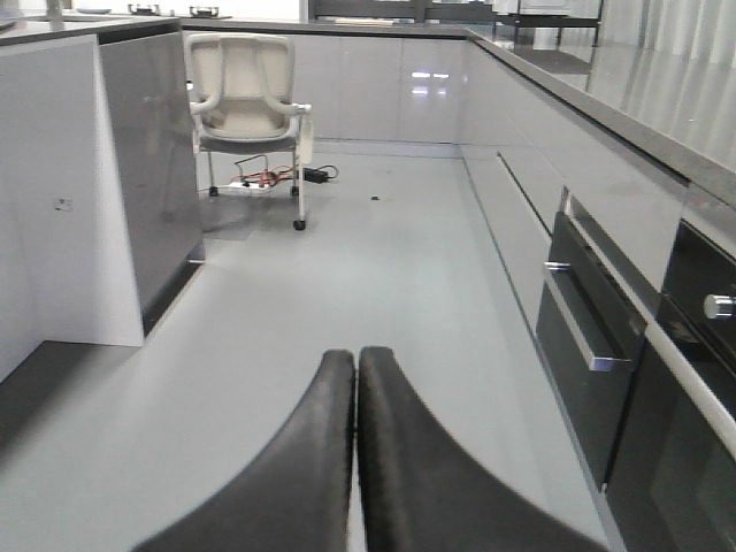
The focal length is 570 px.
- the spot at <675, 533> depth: 82.9 cm
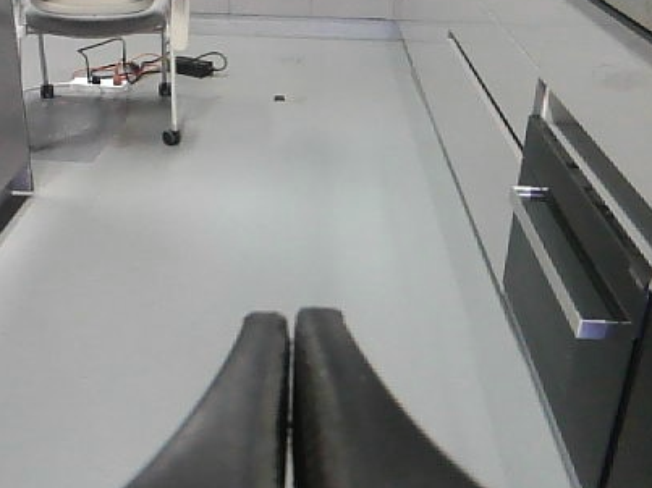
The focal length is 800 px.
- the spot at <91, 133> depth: 265.2 cm
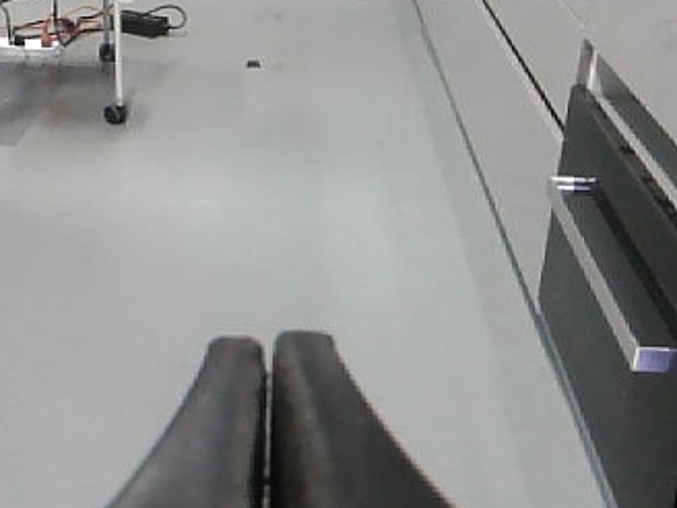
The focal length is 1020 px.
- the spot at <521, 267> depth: 187.6 cm
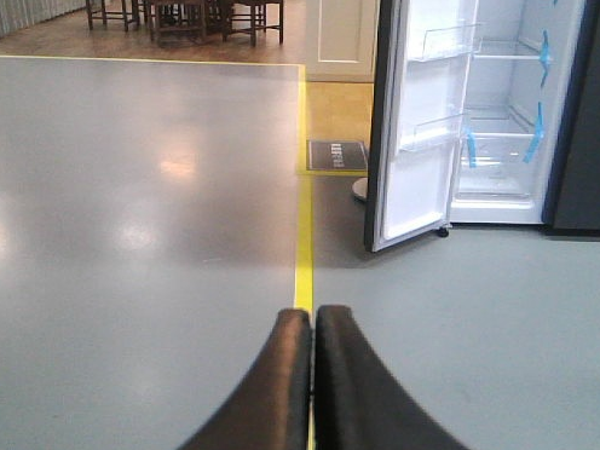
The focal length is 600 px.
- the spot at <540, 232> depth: 217.2 cm
